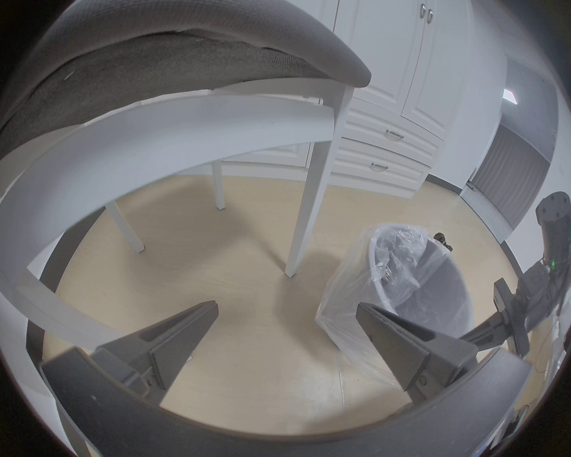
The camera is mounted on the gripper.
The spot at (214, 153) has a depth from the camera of 81 millimeters.
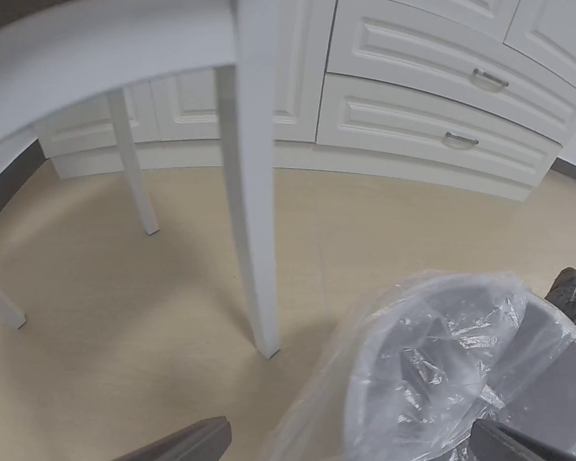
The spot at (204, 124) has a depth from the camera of 675 millimeters.
